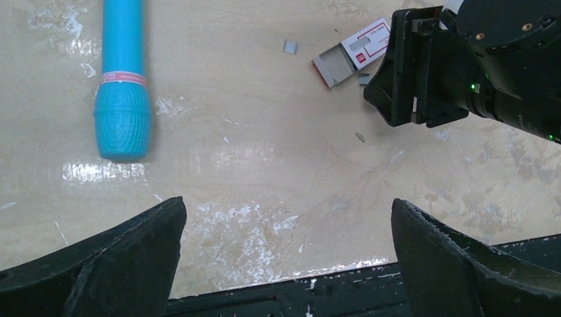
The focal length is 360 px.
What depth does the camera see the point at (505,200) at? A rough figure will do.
around 0.44 metres
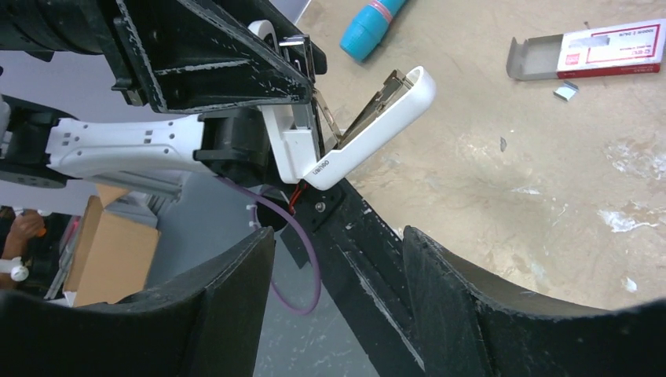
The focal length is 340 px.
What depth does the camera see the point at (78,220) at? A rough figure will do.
around 1.27 metres
